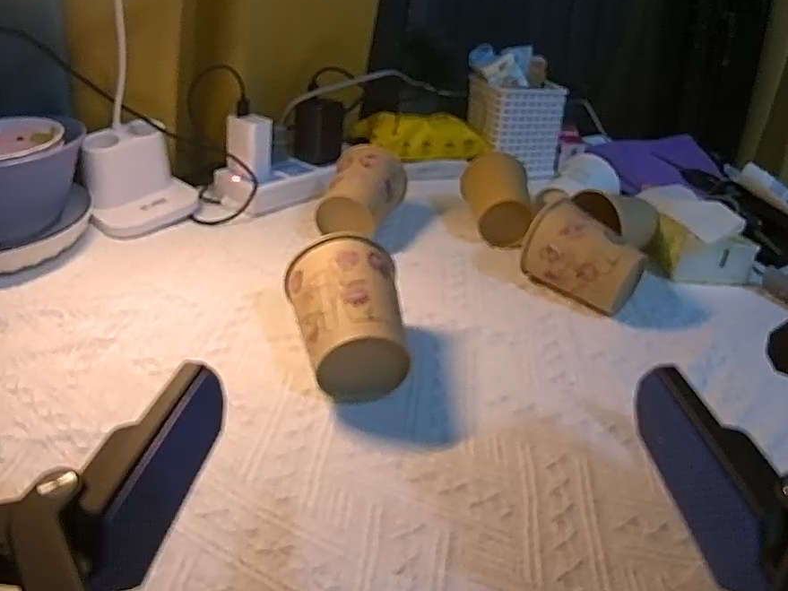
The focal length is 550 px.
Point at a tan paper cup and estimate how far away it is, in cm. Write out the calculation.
Position in the image: (342, 293)
Edge pixels: (332, 234), (361, 400)
Size in the image = √((361 − 332)² + (400 − 234)²) = 169 px
Actual size ≈ 10.0 cm
Distance = focal length × actual size ÷ size in the image = 550 × 10.0 ÷ 169 = 32.5 cm
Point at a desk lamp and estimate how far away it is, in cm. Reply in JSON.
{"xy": [133, 188], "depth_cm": 46.2}
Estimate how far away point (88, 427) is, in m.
0.236
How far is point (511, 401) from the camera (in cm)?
31.3
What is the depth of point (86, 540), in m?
0.061
